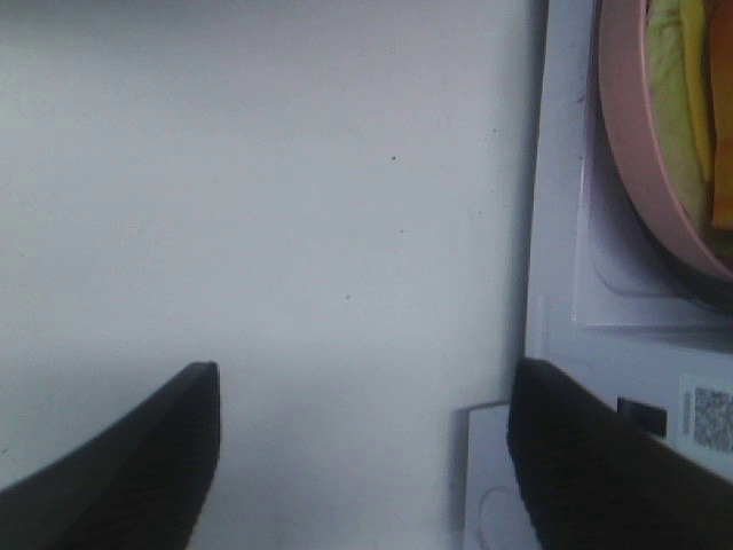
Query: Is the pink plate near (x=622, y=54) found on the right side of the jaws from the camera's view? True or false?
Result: True.
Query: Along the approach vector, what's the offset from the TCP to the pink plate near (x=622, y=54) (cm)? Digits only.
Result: 14.5
